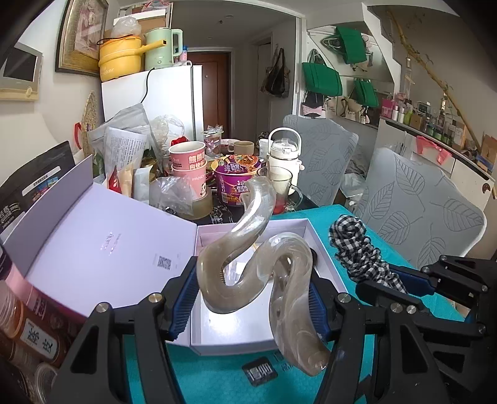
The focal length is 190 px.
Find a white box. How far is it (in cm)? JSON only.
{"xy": [88, 244], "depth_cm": 18.6}
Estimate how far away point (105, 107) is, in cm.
62.2
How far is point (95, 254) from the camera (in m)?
0.183
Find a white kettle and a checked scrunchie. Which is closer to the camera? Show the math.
White kettle: pixel (283, 154), depth ≈ 49.5 cm
Checked scrunchie: pixel (363, 263), depth ≈ 11.3 cm
Compare the depths: 11.3 < 49.5
Closer to the camera: checked scrunchie
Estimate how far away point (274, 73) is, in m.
1.787
